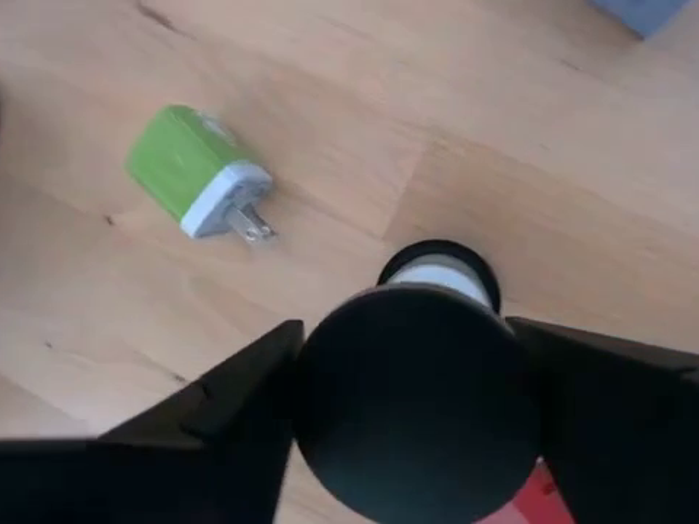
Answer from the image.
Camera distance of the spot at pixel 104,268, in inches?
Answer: 8.4 inches, roughly.
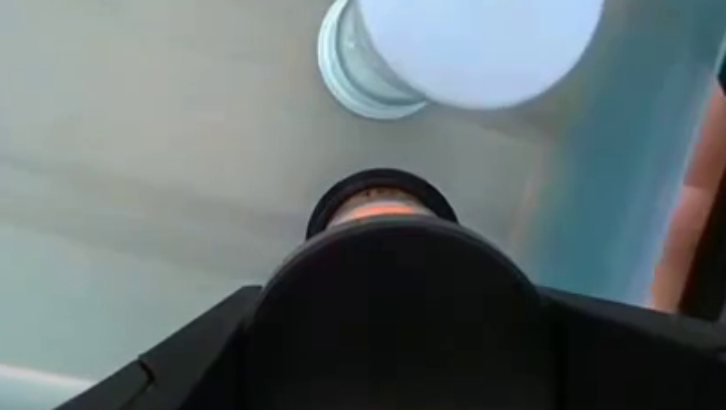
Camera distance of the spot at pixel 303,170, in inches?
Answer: 7.8 inches, roughly.
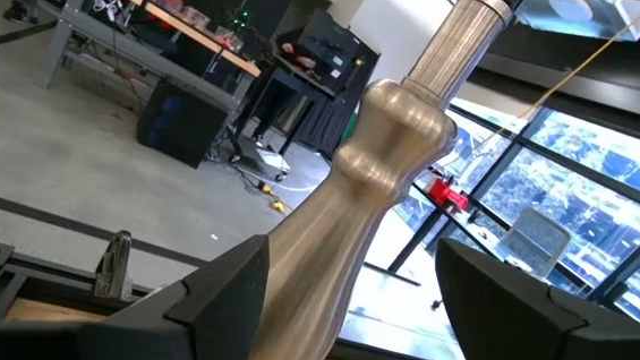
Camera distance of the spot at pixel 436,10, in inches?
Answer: 190.9 inches, roughly.
